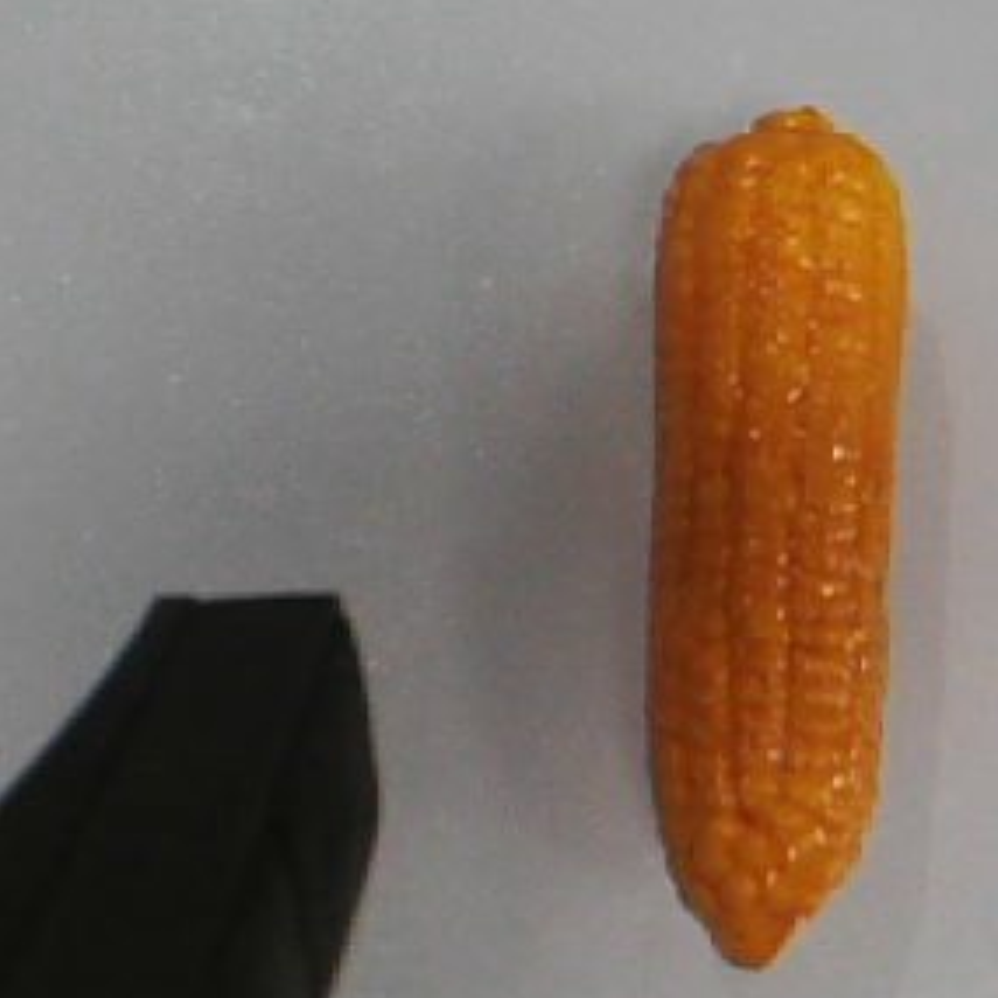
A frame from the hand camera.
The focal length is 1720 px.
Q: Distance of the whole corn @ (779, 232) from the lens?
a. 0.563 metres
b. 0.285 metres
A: b
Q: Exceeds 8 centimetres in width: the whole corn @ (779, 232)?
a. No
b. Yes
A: a
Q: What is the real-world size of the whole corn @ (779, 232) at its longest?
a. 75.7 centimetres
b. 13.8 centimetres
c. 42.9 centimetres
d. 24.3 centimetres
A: b
